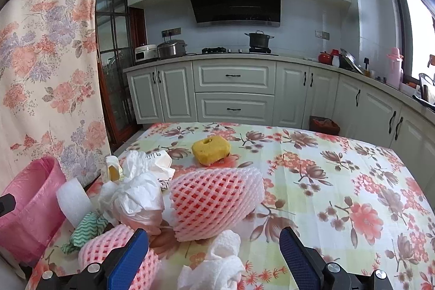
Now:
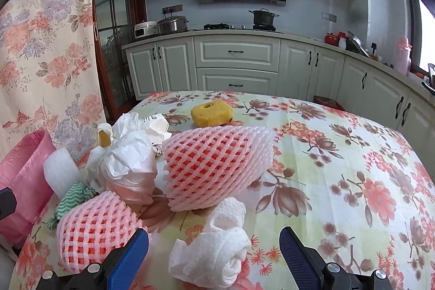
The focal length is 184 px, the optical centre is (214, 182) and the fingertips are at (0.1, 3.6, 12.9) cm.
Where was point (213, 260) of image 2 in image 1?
[213, 282]
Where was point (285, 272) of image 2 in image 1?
out of view
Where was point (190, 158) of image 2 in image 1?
[193, 198]
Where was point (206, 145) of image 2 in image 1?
[206, 188]
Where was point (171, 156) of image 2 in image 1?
[177, 197]
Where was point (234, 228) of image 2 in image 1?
[231, 256]
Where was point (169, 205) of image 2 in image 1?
[176, 236]
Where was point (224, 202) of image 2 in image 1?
[222, 234]
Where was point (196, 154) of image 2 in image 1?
[198, 195]
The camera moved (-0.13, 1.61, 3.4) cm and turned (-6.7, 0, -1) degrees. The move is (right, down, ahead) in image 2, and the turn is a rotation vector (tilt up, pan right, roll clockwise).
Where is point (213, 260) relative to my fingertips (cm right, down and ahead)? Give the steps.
Match in image 1: (213, 282)
Lens distortion: too large to triangulate
Estimated depth ≈ 11.8 cm
Right of the camera ≈ -0.1 cm
Down from the camera ≈ 5.3 cm
From the fingertips = (right, down, depth) - fingertips = (-0.1, 5.3, 11.8) - (0.1, 3.6, 12.9) = (-0.2, 1.7, -1.1) cm
Between the fingers? maybe
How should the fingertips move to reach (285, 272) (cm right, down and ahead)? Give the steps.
Match in image 1: out of view, so can't triangulate
Estimated depth ≈ 14.8 cm
Right of the camera ≈ 6.7 cm
Down from the camera ≈ 8.4 cm
From the fingertips = (right, down, depth) - fingertips = (6.7, 8.4, 14.8) - (0.1, 3.6, 12.9) = (6.6, 4.8, 1.9) cm
Between the fingers? no
